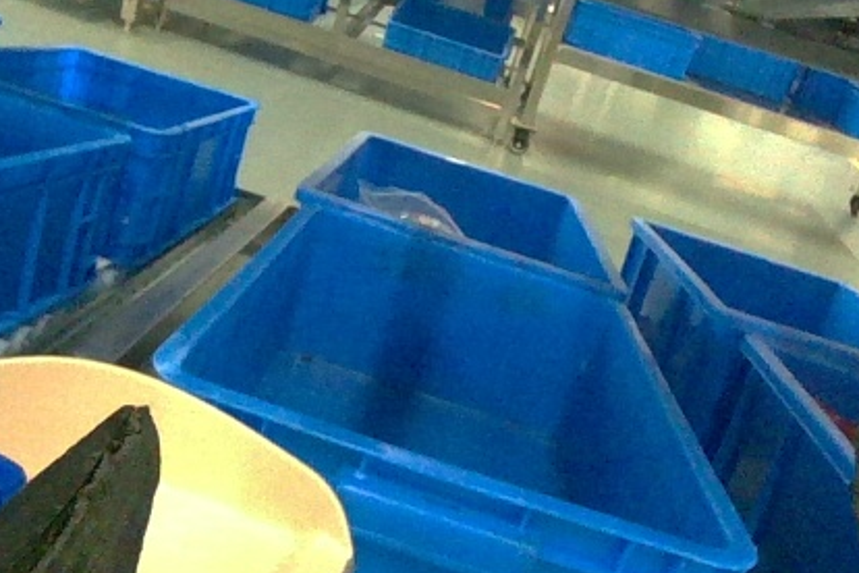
Checking alignment with the tray at [212, 551]: does the arm go left or right?
(A) left (B) right
Answer: (A)
How far forward is the tray at [212, 551], measured from the fingertips along where the gripper points?
(A) 24 cm (B) 13 cm
Answer: (B)
vertical gripper-frame offset to the tray at [212, 551]?
(A) 20 cm down (B) 20 cm up
Answer: (A)
